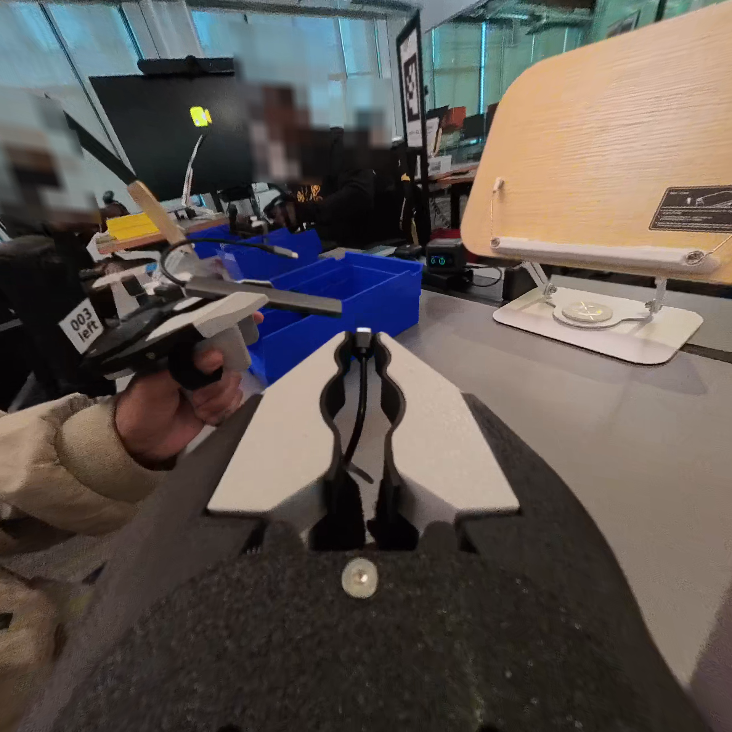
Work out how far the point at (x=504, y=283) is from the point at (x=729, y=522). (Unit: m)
0.409
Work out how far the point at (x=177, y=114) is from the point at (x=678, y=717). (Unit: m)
4.201
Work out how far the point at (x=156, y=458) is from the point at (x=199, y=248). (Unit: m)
1.458
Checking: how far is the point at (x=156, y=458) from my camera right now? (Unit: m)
0.286
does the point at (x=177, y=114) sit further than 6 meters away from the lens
no
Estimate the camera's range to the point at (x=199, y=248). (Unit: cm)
145.2
